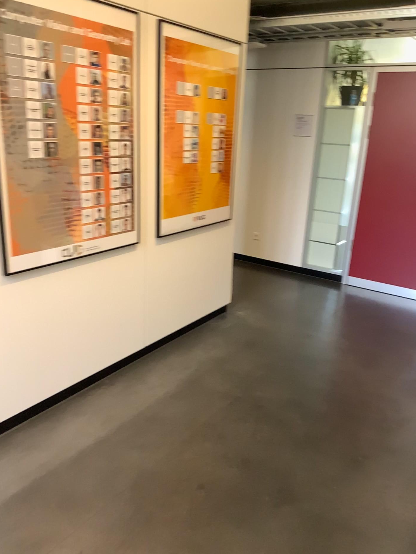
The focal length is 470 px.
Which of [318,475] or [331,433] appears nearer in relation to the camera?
[318,475]

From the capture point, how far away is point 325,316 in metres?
4.16

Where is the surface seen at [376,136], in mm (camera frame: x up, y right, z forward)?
(1354, 1622, 4527)

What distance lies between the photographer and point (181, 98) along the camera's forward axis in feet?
10.0

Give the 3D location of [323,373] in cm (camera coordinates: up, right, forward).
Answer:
(-66, 78, 321)

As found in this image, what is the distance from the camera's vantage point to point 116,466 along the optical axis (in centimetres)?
226

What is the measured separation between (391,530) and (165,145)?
2421 mm

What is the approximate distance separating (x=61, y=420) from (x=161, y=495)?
0.78 metres

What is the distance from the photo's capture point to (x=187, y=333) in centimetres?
370

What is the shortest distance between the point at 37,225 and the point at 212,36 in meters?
1.86

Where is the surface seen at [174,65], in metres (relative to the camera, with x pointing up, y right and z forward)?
(1.32, -0.21, 2.93)

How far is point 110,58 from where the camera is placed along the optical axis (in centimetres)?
249

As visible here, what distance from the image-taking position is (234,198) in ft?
16.3

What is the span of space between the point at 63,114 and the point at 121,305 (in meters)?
1.23

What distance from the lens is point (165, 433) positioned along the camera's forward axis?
2.52m

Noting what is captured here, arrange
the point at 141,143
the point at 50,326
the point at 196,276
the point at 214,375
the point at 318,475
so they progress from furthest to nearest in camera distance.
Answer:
the point at 196,276 > the point at 214,375 > the point at 141,143 > the point at 50,326 > the point at 318,475

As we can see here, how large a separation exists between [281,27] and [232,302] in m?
2.32

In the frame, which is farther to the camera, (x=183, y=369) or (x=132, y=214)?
(x=183, y=369)

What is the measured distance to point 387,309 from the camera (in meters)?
4.37

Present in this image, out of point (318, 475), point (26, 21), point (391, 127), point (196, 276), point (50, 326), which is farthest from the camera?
point (391, 127)

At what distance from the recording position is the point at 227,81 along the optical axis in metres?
3.46

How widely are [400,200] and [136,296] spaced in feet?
9.29

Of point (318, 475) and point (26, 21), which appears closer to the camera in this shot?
point (26, 21)
